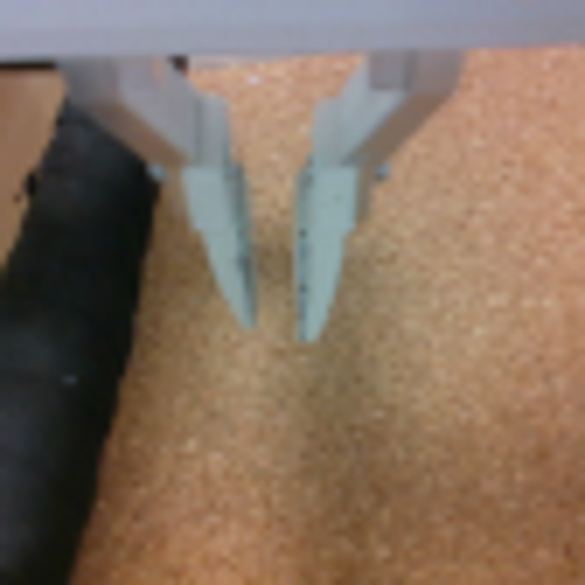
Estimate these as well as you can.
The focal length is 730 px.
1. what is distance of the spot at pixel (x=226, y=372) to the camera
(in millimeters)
The spot at pixel (x=226, y=372) sits about 321 millimeters away.
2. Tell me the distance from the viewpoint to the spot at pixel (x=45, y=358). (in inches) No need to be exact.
Roughly 11 inches.
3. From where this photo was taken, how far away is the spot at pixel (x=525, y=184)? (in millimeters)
359 millimeters or so.
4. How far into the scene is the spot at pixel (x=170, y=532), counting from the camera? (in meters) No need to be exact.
The camera is 0.28 meters from the spot at pixel (x=170, y=532).
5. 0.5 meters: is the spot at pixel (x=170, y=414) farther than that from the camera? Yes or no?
No.
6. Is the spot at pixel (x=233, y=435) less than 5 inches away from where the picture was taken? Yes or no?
No.
